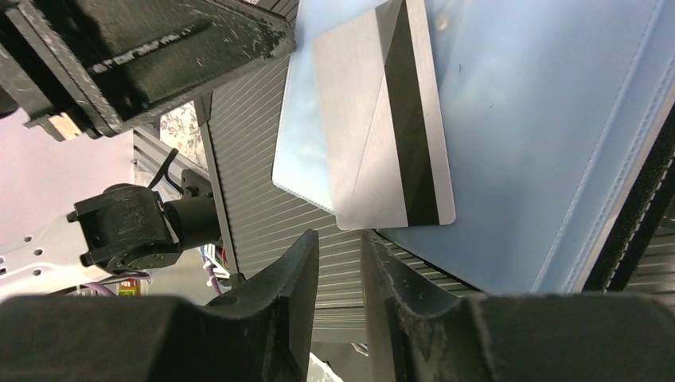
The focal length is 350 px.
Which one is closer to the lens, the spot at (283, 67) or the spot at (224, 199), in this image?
The spot at (283, 67)
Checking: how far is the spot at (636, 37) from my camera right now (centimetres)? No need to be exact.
9 cm
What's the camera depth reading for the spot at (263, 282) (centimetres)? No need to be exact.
9 cm
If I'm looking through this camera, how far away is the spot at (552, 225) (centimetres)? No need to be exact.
10 cm
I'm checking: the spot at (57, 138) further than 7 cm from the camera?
Yep
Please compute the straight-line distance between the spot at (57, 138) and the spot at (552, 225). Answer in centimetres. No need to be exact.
17 cm
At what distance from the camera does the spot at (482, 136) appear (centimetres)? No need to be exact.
11 cm
